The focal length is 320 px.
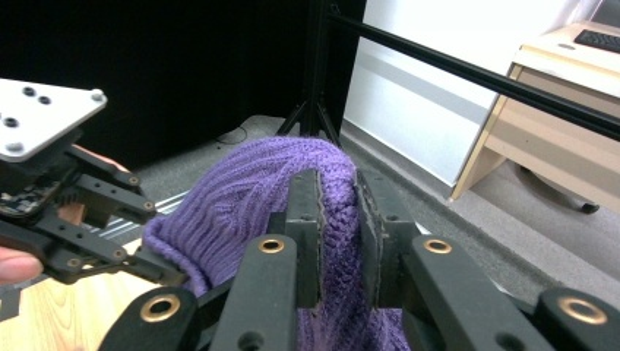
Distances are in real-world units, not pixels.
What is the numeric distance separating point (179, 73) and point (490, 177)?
1.60m

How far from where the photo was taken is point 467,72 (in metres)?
0.94

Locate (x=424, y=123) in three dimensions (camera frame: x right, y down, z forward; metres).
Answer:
(0.538, -0.241, 1.482)

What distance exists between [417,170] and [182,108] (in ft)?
3.80

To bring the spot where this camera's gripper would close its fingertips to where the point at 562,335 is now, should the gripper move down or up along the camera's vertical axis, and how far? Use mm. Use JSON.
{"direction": "down", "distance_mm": 19}

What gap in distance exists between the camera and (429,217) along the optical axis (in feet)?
4.71

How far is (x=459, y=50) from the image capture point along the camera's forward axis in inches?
48.23

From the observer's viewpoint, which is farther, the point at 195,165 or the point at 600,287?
the point at 195,165

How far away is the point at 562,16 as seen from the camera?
3.770 ft

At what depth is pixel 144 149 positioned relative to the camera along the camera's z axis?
55.90 inches

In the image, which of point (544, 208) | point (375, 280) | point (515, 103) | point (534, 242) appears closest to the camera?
point (375, 280)

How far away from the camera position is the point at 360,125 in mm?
1818

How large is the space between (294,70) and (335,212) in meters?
1.68

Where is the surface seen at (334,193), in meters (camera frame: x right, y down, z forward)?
(0.008, 0.006, 0.104)

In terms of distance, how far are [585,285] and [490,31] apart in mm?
1026

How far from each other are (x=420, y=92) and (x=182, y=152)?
1.21 metres

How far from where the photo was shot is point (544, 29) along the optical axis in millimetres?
1126

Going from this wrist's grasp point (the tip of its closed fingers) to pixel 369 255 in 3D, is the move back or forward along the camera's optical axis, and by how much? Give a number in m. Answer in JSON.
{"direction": "back", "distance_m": 0.028}

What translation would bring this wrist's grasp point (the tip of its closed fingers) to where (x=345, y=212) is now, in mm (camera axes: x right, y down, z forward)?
(2, 5, -16)

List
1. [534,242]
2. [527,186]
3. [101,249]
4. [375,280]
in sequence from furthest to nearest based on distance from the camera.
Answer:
[527,186] > [534,242] > [101,249] > [375,280]

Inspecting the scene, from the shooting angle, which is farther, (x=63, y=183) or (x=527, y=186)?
(x=527, y=186)

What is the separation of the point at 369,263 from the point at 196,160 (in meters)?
1.66

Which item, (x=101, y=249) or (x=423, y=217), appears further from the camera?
(x=423, y=217)

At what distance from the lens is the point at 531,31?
1062mm

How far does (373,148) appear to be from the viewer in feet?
5.86

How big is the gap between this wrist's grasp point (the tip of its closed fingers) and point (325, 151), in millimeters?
28

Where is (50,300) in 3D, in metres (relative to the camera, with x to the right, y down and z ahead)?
(-0.368, 0.178, 0.448)
